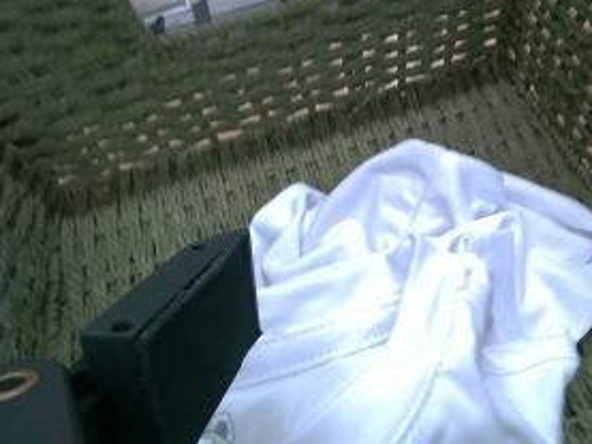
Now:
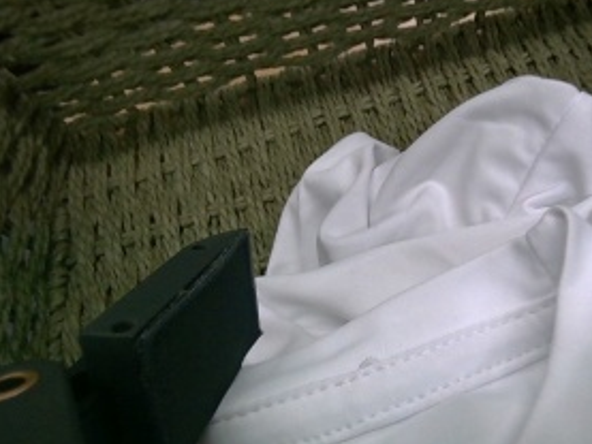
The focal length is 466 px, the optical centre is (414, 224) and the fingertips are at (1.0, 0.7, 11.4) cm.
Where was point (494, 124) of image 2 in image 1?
[388, 176]
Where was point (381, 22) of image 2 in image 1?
[319, 92]
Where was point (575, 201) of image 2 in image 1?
[446, 231]
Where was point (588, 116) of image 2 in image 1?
[452, 169]
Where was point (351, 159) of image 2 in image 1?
[290, 204]
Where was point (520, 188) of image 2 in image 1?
[410, 223]
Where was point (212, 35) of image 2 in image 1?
[180, 109]
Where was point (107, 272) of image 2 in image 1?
[94, 305]
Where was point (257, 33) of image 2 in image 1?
[216, 105]
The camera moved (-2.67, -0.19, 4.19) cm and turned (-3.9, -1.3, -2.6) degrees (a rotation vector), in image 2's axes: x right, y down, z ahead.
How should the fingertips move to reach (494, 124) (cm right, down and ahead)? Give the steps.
Match in image 1: (388, 176)
Lens distortion: small
Without the rotation = (388, 176) rotated by (3.9, 1.3, 2.6) degrees = (401, 143)
Parallax in x = 401 - 494 = -93 px
Pixels from centre = 401 - 414 = -13 px
Depth = (focal length * move right - pixels from centre * move ahead) / parallax = (466 * (-2.67) - (-13) * 4.19) / (-93) = (-1244.22 - (-54.47)) / (-93) = -1189.75 / (-93) = 12.8 cm
Right of the camera = (x - centre x) * depth / focal length = (494 - 414) * 12.8 / 466 = 2.2 cm
Down from the camera = (y - centre y) * depth / focal length = (124 - 224) * 12.8 / 466 = -2.7 cm
From the fingertips = (right, down, depth) - fingertips = (2.2, -2.7, 12.8) - (1.0, 0.7, 11.4) = (1.2, -3.4, 1.4) cm
Between the fingers? no
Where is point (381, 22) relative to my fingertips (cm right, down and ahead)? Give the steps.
Match in image 1: (319, 92)
Lens distortion: small
Without the rotation = (319, 92) rotated by (3.9, 1.3, 2.6) degrees = (335, 54)
Parallax in x = 335 - 381 = -46 px
Pixels from centre = 335 - 414 = -79 px
Depth = (focal length * move right - pixels from centre * move ahead) / parallax = (466 * (-2.67) - (-79) * 4.19) / (-46) = (-1244.22 - (-331.01)) / (-46) = -913.21 / (-46) = 19.9 cm
Right of the camera = (x - centre x) * depth / focal length = (381 - 414) * 19.9 / 466 = -1.4 cm
Down from the camera = (y - centre y) * depth / focal length = (22 - 224) * 19.9 / 466 = -8.6 cm
From the fingertips = (right, down, depth) - fingertips = (-1.4, -8.6, 19.9) - (1.0, 0.7, 11.4) = (-2.4, -9.3, 8.5) cm
Between the fingers? no
